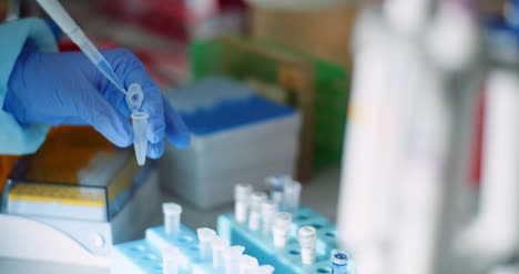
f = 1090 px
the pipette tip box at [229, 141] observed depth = 840 millimeters
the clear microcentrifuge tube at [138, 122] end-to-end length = 52 millimeters
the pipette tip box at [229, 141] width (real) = 117 millimeters
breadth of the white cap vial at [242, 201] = 10 millimeters
